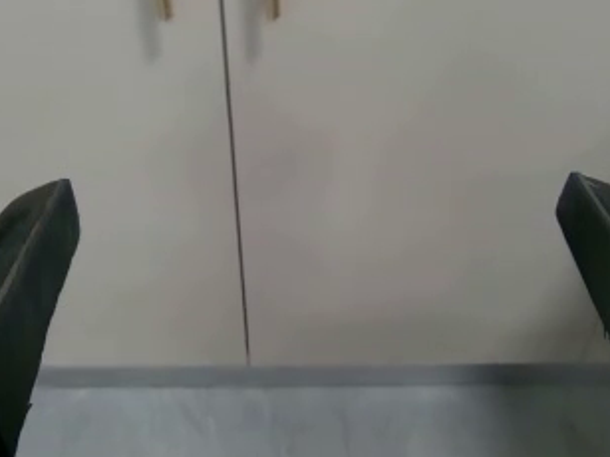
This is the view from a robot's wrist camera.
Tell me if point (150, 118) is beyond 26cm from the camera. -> yes
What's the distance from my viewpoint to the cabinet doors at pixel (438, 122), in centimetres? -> 59cm
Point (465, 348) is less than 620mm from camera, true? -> no
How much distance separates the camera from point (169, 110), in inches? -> 22in
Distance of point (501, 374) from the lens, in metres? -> 0.91m
